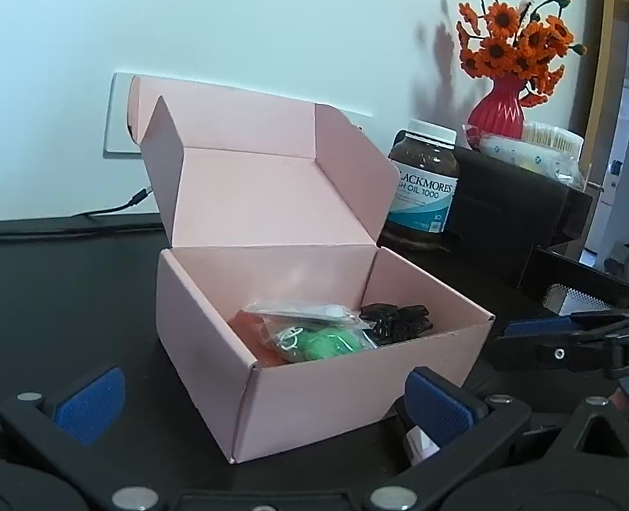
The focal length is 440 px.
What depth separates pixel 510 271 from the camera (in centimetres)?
55.8

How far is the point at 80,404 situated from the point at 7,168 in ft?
1.27

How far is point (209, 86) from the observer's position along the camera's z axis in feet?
1.10

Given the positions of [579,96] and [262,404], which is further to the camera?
[579,96]

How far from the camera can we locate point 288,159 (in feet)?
1.24

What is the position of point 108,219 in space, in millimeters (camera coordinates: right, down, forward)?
(-216, -39, 429)

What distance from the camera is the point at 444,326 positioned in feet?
0.94

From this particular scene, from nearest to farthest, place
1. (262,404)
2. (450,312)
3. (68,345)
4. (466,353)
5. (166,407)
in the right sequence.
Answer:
(262,404) < (166,407) < (68,345) < (466,353) < (450,312)

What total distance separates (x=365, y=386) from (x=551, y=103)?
1.40 m

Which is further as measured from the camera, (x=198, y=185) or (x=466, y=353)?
(x=198, y=185)

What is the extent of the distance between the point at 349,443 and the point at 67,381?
151 mm

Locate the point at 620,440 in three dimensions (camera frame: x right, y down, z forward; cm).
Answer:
(6.4, 3.7, 6.8)

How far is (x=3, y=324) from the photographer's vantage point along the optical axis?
222mm

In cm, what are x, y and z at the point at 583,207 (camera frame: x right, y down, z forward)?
(45.1, -8.1, 63.3)

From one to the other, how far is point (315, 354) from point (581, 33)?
172.6 cm

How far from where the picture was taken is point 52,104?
37.2 cm

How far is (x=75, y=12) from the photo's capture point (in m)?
0.35

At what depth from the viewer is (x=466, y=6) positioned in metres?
0.67

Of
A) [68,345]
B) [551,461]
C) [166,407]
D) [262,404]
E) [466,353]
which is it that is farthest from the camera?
[466,353]

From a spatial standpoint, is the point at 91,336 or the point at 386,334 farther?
the point at 386,334

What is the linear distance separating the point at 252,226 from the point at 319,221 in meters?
0.06

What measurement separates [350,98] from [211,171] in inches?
15.72

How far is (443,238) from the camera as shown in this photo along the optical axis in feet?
2.06
